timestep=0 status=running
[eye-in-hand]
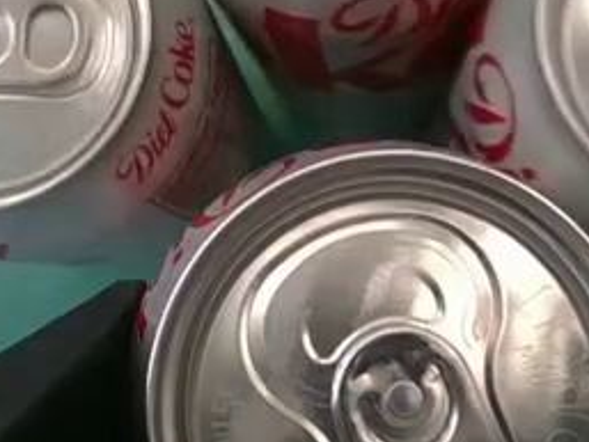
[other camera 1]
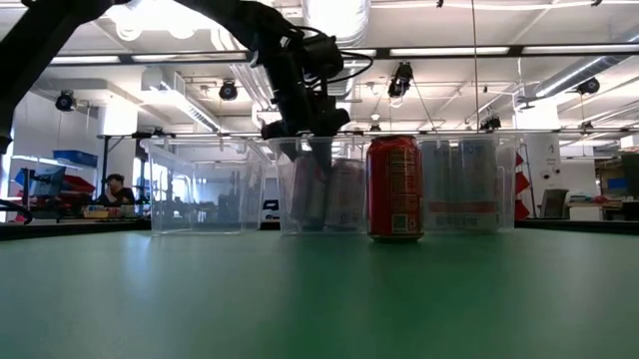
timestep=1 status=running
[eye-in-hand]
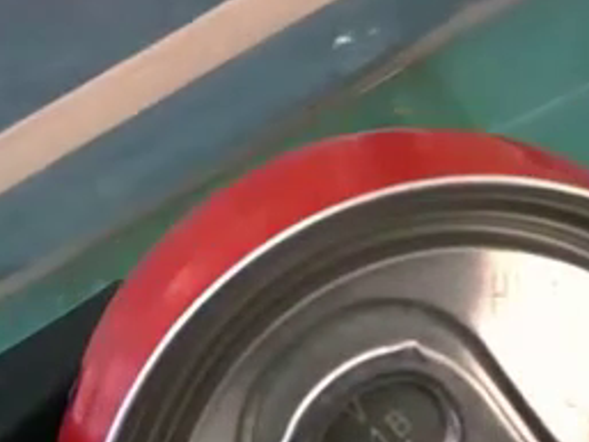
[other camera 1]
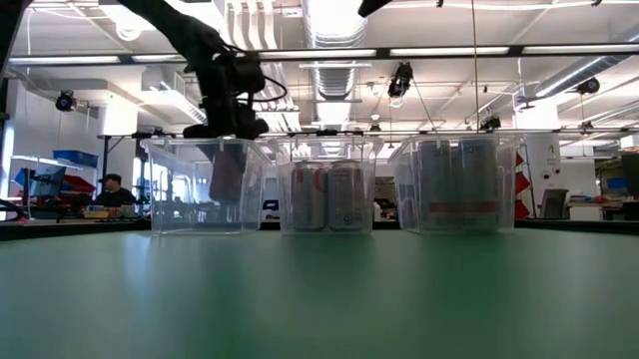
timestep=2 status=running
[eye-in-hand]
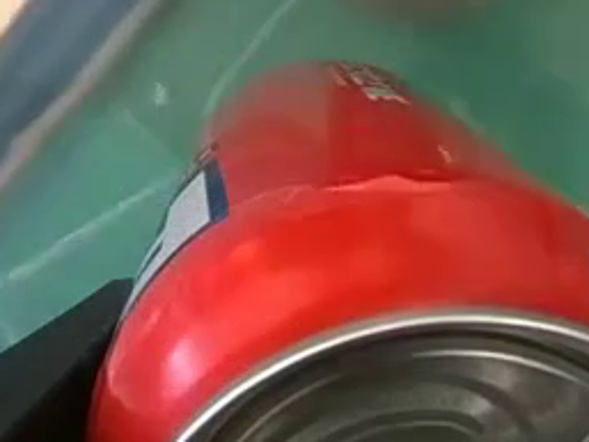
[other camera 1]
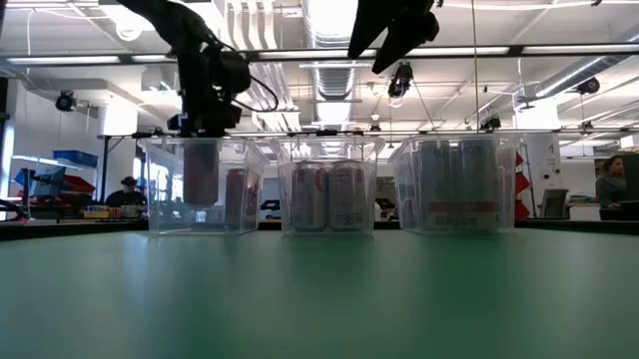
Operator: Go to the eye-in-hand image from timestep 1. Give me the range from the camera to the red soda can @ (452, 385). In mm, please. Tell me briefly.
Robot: 66mm, roughly.
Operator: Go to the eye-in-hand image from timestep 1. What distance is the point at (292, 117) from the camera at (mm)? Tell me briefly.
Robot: Somewhere near 230mm.
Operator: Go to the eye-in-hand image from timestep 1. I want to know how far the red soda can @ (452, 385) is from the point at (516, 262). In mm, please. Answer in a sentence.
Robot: That's roughly 13mm.
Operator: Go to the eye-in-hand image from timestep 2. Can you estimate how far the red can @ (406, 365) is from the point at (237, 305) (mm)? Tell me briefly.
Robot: Around 15mm, point to point.
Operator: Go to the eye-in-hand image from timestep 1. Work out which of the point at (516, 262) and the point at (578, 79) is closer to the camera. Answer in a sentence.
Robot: It looks like the point at (516, 262) is nearer.
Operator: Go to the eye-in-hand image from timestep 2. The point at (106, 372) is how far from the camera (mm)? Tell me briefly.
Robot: Somewhere near 75mm.
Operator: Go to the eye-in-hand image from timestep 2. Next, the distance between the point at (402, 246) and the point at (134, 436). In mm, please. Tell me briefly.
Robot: Close to 28mm.
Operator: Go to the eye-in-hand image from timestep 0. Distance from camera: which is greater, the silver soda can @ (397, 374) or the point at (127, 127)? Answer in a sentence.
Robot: My answer is the point at (127, 127).
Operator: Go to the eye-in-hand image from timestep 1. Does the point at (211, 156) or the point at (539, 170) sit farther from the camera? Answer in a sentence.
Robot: The point at (211, 156) is further away.
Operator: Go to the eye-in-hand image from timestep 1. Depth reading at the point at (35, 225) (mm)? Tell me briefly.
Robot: Close to 234mm.
